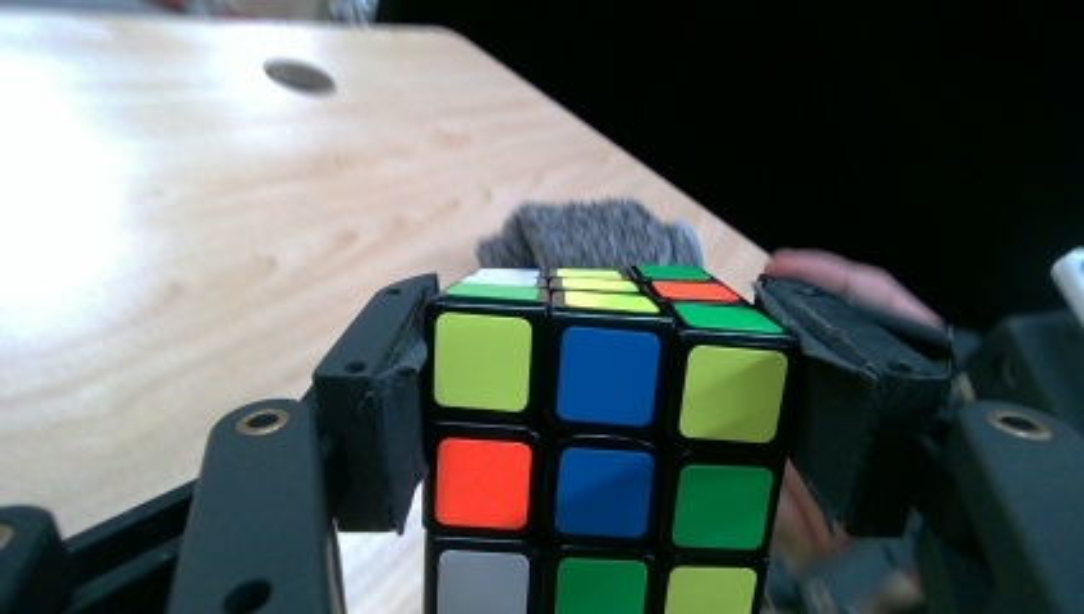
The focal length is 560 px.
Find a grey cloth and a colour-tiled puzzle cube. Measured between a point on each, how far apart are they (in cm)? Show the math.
Grey cloth: pixel (584, 234), depth ≈ 25.6 cm
Colour-tiled puzzle cube: pixel (604, 397), depth ≈ 8.3 cm
Difference across the image ≈ 4.8 cm
Depth difference = 25.6 − 8.3 = 17.3 cm
Distance = √(difference across the image² + depth difference²) = √(4.8² + 17.3²) = 18.0 cm
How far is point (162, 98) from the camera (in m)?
0.322
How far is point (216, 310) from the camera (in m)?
0.231
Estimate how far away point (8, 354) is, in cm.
18.6
